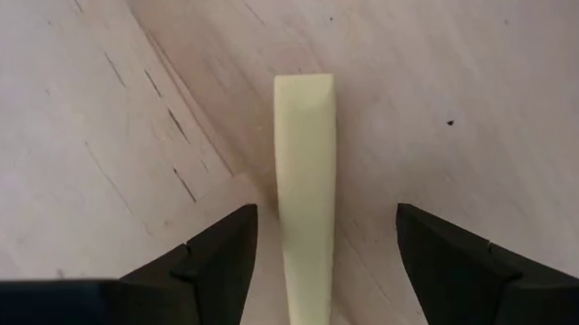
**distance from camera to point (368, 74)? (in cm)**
10.5cm.

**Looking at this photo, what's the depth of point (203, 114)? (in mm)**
111mm.

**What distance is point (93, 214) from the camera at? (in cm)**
11.7cm.

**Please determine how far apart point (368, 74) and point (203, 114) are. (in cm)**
5.8cm.

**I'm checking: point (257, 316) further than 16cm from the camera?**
No.

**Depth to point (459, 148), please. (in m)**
0.106m.

